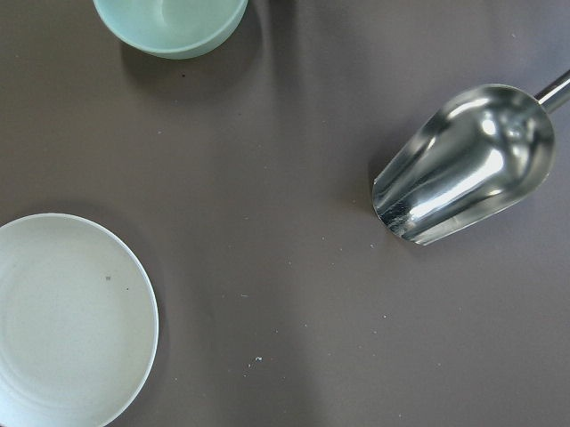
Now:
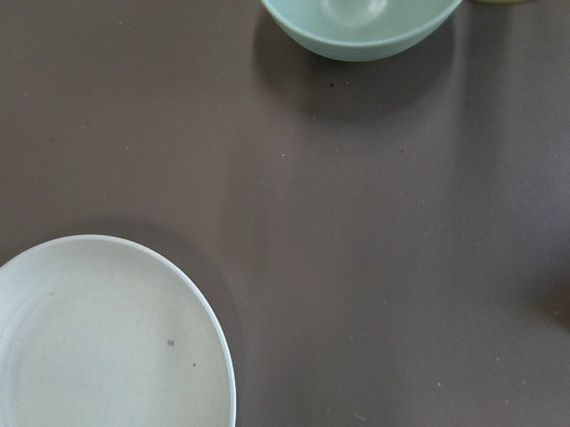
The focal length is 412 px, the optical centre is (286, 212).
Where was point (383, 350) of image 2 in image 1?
[251, 250]
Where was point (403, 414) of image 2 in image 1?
[270, 287]
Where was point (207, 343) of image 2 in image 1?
[133, 272]
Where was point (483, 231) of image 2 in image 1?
[301, 158]
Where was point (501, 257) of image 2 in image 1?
[315, 172]
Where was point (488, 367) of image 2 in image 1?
[318, 245]
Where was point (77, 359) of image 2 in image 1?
[45, 305]
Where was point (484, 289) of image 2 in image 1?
[307, 196]
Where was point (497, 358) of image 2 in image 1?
[323, 238]
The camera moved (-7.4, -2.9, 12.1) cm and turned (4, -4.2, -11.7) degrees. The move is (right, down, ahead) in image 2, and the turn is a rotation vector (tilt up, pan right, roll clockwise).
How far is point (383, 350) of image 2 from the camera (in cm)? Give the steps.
In image 1: (251, 250)
Lens distortion: small
Corrected for the turn = (251, 250) rotated by (-4, 4.2, 11.7) degrees = (271, 274)
Disparity in x = 271 − 383 = -112 px
Pixels from centre = 271 − 286 = -15 px
Depth = (focal length × move right − pixels from centre × move ahead) / disparity = (412 × (-7.4) − (-15) × 12.1) / (-112) = (-3048.8 − (-181.5)) / (-112) = -2867.3 / (-112) = 25.6 cm
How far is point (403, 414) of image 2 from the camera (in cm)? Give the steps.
In image 1: (270, 287)
Lens distortion: small
Corrected for the turn = (270, 287) rotated by (-4, 4.2, 11.7) degrees = (282, 315)
Disparity in x = 282 − 403 = -121 px
Pixels from centre = 282 − 286 = -4 px
Depth = (focal length × move right − pixels from centre × move ahead) / disparity = (412 × (-7.4) − (-4) × 12.1) / (-121) = (-3048.8 − (-48.4)) / (-121) = -3000.4 / (-121) = 24.8 cm
